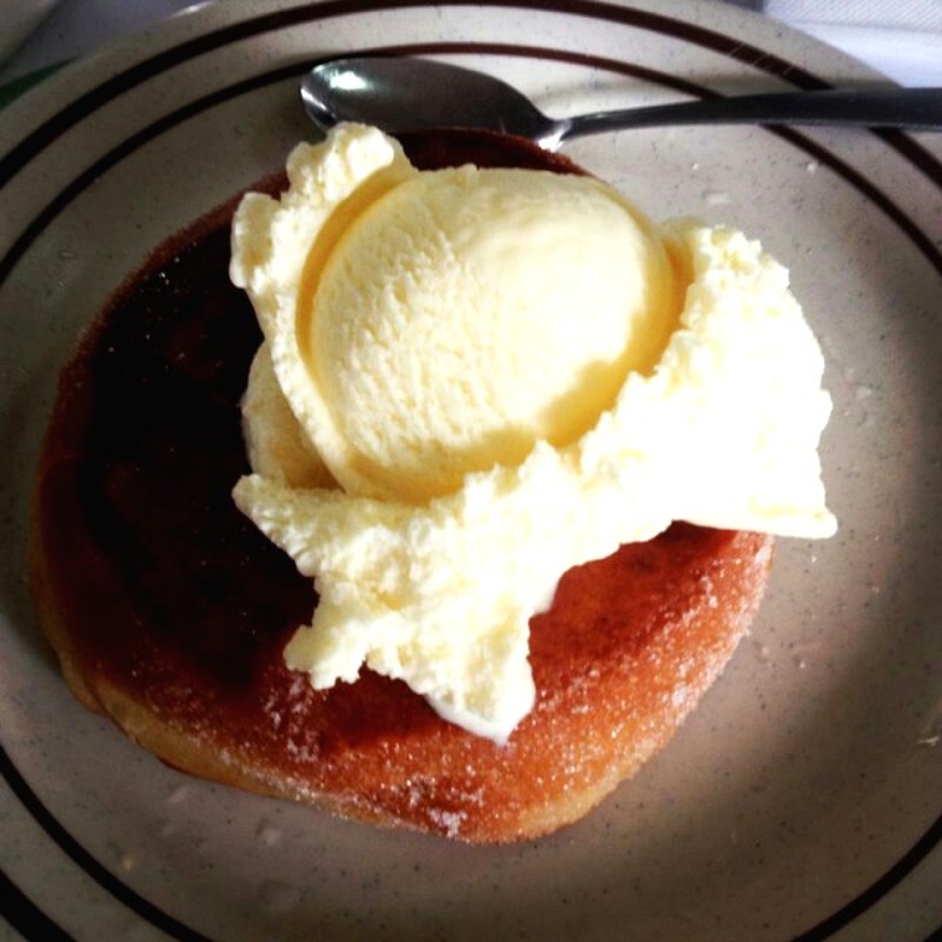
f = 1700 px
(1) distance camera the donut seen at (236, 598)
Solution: About 27.5 cm
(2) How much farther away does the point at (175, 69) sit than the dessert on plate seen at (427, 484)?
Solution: About 8.5 cm
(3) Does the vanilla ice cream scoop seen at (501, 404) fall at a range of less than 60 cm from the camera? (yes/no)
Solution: Yes
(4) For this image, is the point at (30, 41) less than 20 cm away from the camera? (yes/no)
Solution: No
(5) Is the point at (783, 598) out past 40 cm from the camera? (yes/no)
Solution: No
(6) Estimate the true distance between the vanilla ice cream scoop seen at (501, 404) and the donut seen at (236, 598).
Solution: About 5.5 cm
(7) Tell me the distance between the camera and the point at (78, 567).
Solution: About 28.1 cm
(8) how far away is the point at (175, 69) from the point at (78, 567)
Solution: About 11.9 cm
